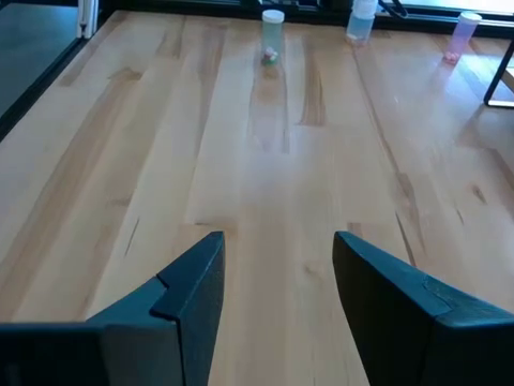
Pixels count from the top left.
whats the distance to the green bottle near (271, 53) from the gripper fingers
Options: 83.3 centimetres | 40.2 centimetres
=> 40.2 centimetres
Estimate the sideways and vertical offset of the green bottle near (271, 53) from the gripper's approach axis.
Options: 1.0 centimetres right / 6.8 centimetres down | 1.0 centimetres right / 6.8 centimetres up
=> 1.0 centimetres right / 6.8 centimetres up
